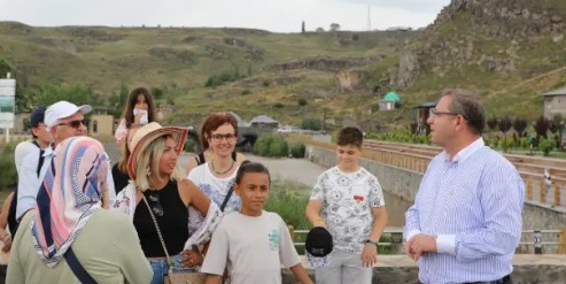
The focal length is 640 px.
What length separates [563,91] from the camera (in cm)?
5470

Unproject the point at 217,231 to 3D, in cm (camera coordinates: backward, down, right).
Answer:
(-360, 51, -37)

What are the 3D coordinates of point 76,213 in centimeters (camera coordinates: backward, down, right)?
(-254, 29, -84)

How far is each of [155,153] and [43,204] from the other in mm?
1047

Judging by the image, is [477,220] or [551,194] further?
[551,194]

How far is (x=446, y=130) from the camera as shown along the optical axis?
3.23m

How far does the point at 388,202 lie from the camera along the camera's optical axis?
29.3 m

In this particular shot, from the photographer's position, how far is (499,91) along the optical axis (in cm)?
7898

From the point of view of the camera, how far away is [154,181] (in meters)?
3.58

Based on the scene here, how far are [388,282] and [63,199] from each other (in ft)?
11.5

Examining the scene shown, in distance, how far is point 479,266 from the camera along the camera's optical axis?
311 centimetres

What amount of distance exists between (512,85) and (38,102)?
58676mm

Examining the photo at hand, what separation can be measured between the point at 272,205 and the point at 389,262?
33.7 feet

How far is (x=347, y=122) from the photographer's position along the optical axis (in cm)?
7747

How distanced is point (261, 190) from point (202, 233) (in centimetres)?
43

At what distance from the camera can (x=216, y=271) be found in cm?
353

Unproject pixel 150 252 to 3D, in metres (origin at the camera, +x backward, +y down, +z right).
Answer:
(-3.58, 0.63, -0.75)

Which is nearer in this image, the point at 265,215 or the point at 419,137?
the point at 265,215

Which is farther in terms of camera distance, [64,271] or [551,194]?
[551,194]

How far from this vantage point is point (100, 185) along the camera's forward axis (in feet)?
8.76

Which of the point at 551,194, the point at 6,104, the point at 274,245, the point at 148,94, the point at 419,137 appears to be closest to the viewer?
the point at 274,245

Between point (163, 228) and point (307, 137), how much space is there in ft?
196

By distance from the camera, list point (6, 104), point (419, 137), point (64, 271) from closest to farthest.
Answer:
point (64, 271) < point (6, 104) < point (419, 137)
